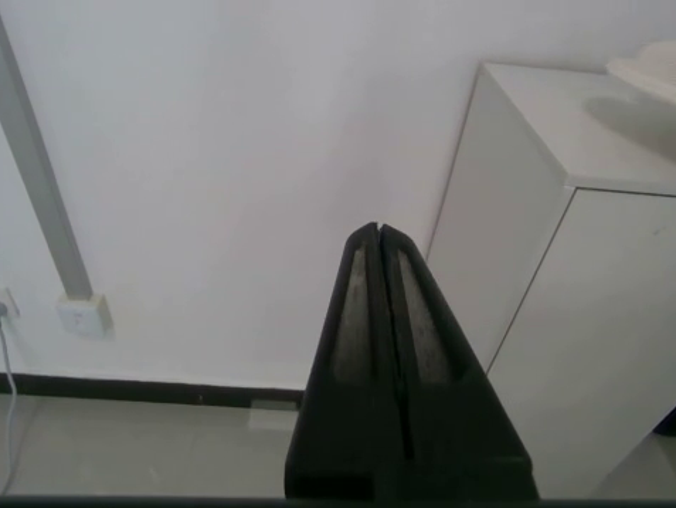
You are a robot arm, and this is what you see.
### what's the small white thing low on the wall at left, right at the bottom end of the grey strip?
a wall outlet box

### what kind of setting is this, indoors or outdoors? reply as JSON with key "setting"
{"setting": "indoors"}

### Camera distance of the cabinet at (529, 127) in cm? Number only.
35.0

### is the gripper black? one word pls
Yes

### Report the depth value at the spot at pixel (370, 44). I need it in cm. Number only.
47.8

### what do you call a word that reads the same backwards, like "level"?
a palindrome

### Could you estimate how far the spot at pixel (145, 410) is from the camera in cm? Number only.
79.2

